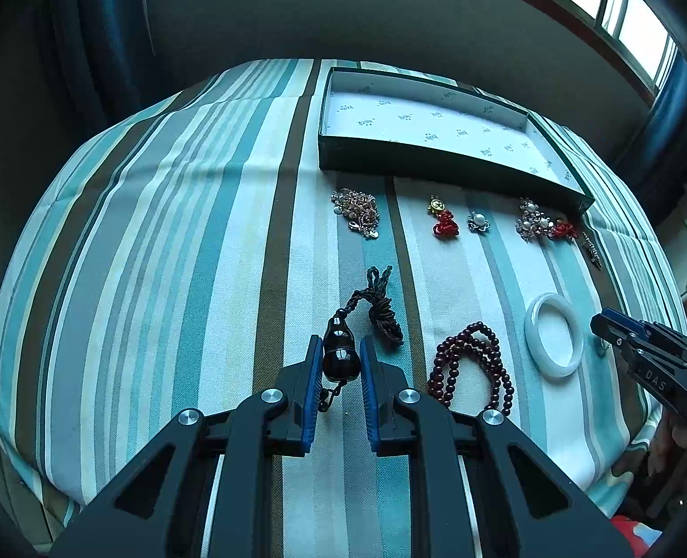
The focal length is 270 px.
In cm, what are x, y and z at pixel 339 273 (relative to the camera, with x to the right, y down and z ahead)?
(-0.3, -0.4, 17.5)

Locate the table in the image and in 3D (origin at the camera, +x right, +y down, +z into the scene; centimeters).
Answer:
(165, 258), at (-13.0, -1.5, 16.8)

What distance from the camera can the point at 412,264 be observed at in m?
0.183

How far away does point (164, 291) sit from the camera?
15.6 centimetres

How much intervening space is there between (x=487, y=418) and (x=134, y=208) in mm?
286

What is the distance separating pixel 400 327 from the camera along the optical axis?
160 millimetres

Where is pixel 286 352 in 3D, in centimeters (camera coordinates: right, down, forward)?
(-3.2, 4.2, 14.7)

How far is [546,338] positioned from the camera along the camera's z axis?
0.162m

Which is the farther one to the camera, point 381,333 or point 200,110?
point 200,110

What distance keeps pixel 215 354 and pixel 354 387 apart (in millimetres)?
82

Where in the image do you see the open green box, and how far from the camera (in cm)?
(430, 125), 28.5 cm

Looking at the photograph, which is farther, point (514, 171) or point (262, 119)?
point (262, 119)

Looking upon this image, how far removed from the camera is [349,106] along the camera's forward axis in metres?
0.289

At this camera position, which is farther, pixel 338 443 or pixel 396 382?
pixel 338 443

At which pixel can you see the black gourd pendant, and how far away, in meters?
(340,355), 0.112 meters

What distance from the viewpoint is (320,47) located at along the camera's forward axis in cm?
50.0

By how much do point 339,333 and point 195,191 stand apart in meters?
0.178

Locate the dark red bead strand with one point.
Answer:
[472,368]

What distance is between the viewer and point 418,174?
22.1 cm

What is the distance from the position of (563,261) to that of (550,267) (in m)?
0.027

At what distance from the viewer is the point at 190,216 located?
0.618 feet
